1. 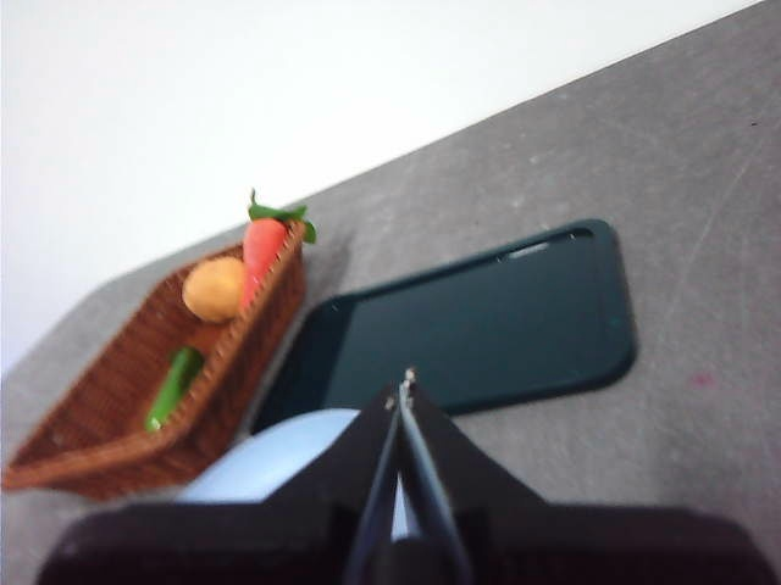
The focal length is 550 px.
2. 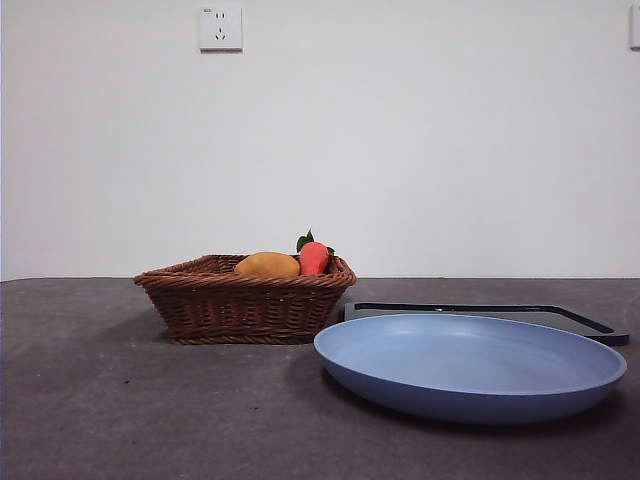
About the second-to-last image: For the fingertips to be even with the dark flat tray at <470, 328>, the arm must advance 8.9 inches.
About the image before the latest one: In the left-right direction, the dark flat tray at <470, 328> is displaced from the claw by 1.9 inches right.
